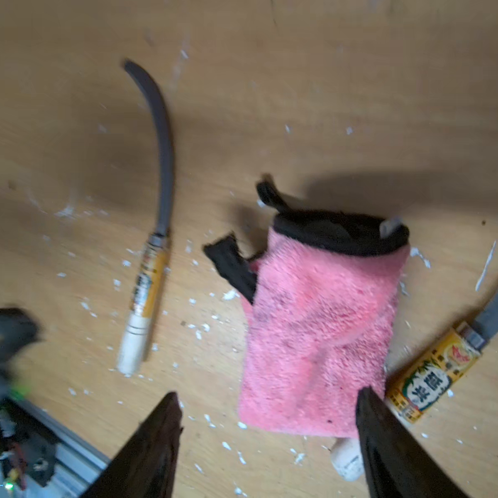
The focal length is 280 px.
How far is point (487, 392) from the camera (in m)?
0.18
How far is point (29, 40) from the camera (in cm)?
32.0
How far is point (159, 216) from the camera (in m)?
0.26
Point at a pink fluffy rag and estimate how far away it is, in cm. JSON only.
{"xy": [321, 313], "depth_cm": 16.8}
